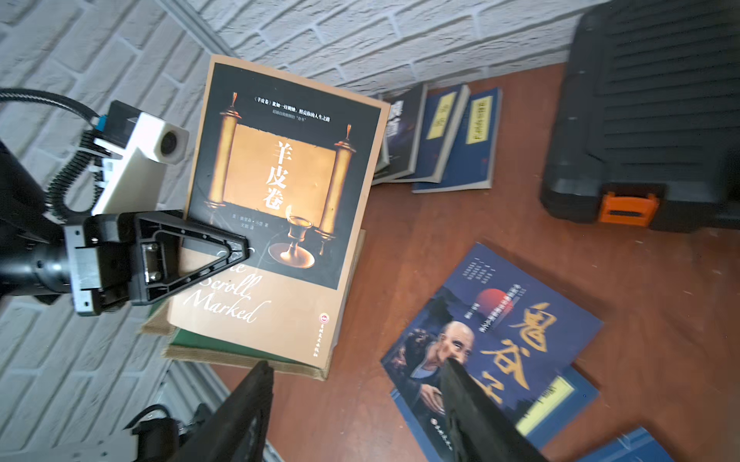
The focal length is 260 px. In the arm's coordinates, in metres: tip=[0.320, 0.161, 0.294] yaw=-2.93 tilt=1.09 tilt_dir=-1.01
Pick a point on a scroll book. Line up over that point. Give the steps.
Scroll book: pixel (280, 180)
Where the gripper would land: (499, 386)
Offset right in the image ≈ -0.097 m
Offset up in the image ≈ 0.143 m
Image right, in the arm's axes = (cos(yaw), sin(yaw)) = (cos(-2.93), sin(-2.93)) = (-0.978, -0.210)
Image up, in the arm's axes = (-sin(yaw), cos(yaw)) = (0.210, -0.978)
Move = offset right · image right + offset up · image up = -0.097 · (-0.978, -0.210) + 0.143 · (0.210, -0.978) = (0.125, -0.119) m
Target = tip + move = (0.320, 0.161) + (0.125, -0.119) = (0.445, 0.042) m
Distance to move = √(0.125² + (-0.119)²) = 0.173 m
Lined up before moving (within 0.02 m)? 0.173 ≥ 0.02, so no
